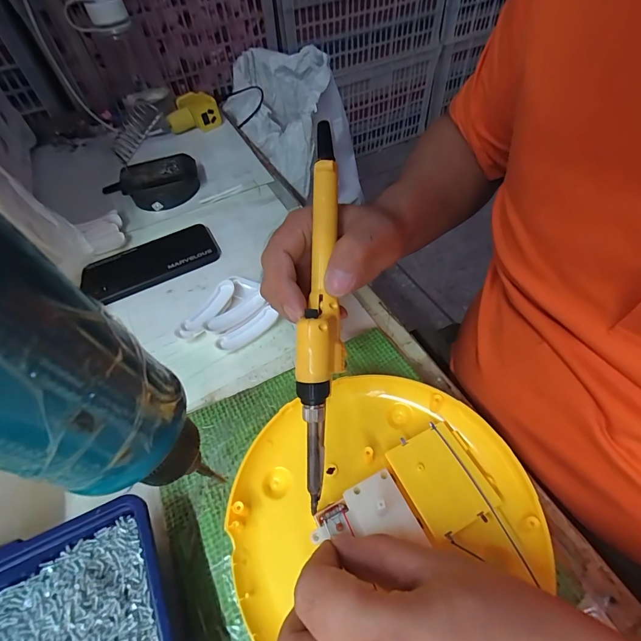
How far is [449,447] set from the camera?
23.4 centimetres

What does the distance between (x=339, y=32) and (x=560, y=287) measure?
1687mm

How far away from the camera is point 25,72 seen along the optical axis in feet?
3.591

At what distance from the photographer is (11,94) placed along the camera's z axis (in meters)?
1.122

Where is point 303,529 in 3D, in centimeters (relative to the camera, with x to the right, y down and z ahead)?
(-1.1, 14.1, 23.5)

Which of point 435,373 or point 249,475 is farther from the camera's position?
point 435,373

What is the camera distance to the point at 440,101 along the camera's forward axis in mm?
1946

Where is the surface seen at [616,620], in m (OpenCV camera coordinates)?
(0.175, 0.177, 0.206)

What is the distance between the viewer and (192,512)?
24.6 cm

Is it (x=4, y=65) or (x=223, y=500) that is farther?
(x=4, y=65)

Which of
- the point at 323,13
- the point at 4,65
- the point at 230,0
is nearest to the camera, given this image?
the point at 4,65

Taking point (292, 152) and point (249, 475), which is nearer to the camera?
point (249, 475)

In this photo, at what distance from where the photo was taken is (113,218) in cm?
47.2

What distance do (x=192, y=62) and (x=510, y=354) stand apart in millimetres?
1497

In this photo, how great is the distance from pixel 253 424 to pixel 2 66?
1.474m

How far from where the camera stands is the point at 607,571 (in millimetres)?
220

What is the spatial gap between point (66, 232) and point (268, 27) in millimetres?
1432

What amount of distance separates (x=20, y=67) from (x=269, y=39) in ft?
2.802

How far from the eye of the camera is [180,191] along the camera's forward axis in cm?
51.1

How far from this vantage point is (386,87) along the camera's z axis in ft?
5.677

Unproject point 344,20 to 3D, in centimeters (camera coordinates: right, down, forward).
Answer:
(9.8, -121.9, 141.9)

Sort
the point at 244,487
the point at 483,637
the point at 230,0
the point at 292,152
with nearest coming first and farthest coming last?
the point at 483,637 → the point at 244,487 → the point at 292,152 → the point at 230,0

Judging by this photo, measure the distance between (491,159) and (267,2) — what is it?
1.418m
